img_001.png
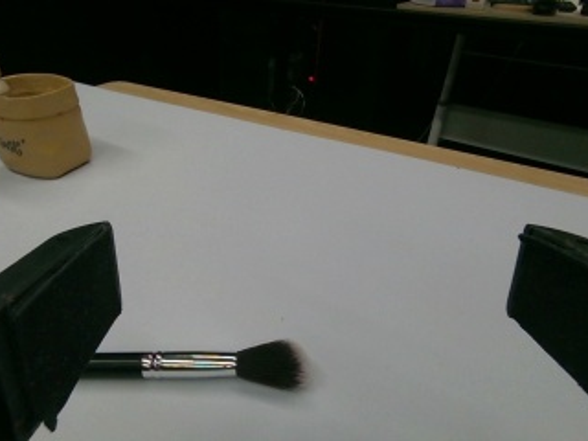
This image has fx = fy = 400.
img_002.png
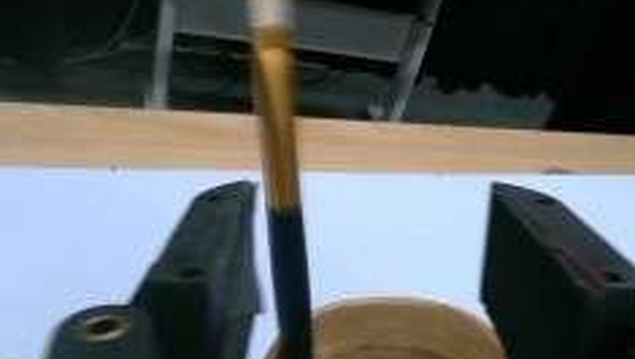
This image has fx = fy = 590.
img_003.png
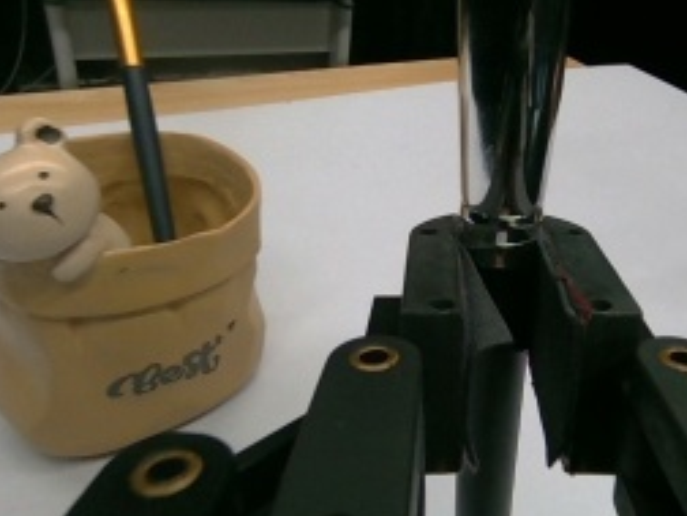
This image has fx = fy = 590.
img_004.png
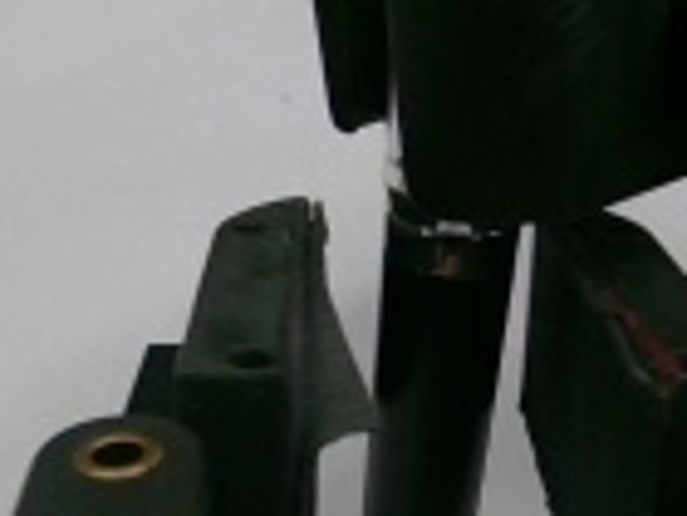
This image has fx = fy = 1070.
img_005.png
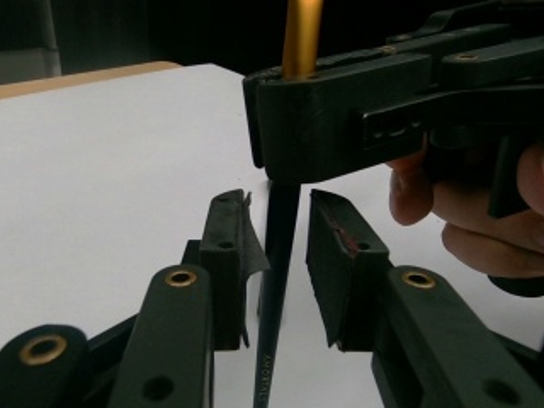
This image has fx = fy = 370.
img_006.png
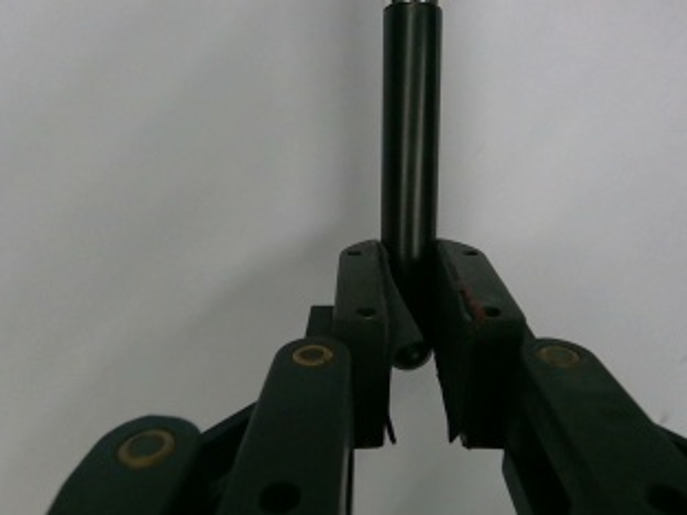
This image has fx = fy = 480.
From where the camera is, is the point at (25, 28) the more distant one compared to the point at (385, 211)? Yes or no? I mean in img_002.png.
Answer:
Yes
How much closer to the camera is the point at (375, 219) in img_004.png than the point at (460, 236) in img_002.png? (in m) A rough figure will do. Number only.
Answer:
0.06
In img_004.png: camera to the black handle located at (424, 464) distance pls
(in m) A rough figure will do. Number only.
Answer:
0.09
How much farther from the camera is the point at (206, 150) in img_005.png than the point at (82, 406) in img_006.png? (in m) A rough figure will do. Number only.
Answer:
0.23
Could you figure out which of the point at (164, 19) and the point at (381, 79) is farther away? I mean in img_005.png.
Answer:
point at (164, 19)
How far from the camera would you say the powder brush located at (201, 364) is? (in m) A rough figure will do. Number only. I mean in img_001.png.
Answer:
0.19
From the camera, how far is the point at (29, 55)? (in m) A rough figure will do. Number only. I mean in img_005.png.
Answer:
1.46
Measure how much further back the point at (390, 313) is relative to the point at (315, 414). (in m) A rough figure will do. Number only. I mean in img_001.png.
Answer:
0.05
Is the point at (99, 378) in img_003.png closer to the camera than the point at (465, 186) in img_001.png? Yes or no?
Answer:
Yes
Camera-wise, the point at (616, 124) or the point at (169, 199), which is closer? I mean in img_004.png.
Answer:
point at (616, 124)
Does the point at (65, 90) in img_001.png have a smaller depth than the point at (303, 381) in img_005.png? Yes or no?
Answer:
No
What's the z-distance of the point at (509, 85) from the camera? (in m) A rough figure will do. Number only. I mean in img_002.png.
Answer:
2.47
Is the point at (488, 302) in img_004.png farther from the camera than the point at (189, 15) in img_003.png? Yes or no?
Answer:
No
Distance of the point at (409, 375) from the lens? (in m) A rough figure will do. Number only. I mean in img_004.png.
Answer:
0.09
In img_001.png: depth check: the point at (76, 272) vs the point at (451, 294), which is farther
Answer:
point at (451, 294)
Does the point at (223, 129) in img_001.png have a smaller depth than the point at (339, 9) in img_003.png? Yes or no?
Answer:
Yes
